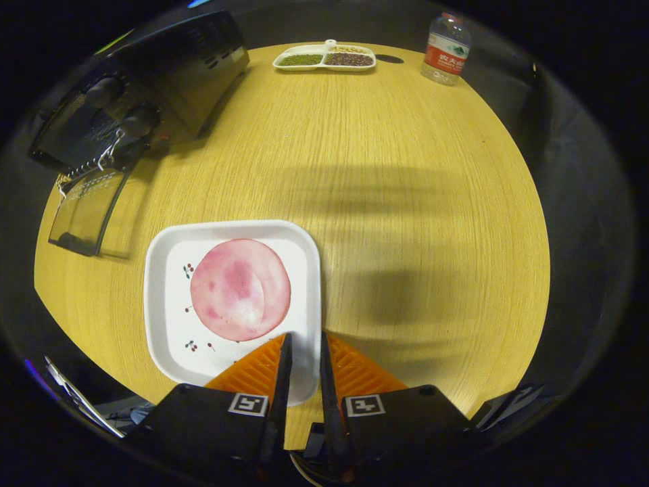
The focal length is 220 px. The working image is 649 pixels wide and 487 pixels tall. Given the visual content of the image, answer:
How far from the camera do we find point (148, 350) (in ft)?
0.439

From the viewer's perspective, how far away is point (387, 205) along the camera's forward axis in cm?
15.5

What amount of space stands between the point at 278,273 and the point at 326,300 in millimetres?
38

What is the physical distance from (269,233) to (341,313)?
0.081 metres

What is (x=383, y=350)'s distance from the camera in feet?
0.418

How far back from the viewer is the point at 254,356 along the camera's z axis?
0.341ft

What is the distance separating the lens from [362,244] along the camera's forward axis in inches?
5.83

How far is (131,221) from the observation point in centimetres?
17.9

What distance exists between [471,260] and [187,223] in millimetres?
237

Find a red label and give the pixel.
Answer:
(446, 49)

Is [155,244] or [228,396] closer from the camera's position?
[228,396]

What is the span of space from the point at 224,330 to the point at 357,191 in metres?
0.156

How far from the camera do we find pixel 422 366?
0.118m

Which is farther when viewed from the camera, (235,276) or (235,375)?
(235,276)

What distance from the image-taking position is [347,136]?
0.178 metres

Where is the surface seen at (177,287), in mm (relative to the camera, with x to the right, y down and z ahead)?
(-124, 43, 151)

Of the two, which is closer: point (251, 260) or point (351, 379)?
point (351, 379)

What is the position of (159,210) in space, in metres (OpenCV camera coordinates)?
(-0.171, -0.041, 0.176)
